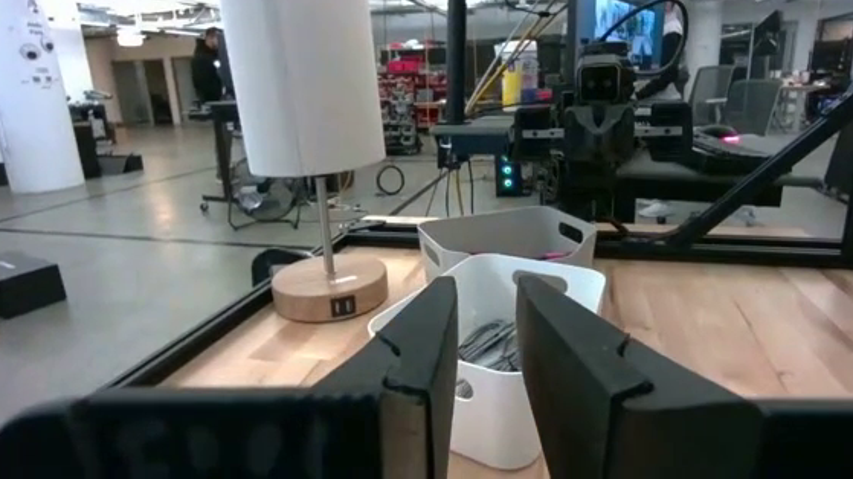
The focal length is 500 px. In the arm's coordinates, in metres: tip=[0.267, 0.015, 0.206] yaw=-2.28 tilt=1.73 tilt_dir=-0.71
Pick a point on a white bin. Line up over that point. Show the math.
White bin: at (493, 426)
Where the gripper would land: below the image
Offset right in the image ≈ 0.024 m
Offset up in the image ≈ 0.187 m
Image right, in the arm's axes = (cos(yaw), sin(yaw)) = (cos(-2.28), sin(-2.28)) = (-0.651, -0.759)
Image up, in the arm's axes = (-sin(yaw), cos(yaw)) = (0.759, -0.651)
Move = offset right × image right + offset up × image up = 0.024 × (-0.651, -0.759) + 0.187 × (0.759, -0.651) = (0.126, -0.140) m
Target = tip + move = (0.267, 0.015) + (0.126, -0.140) = (0.393, -0.125) m
Length of the move = √(0.126² + (-0.140)²) = 0.188 m
Lined up before moving (within 0.02 m)? 0.188 ≥ 0.02, so no
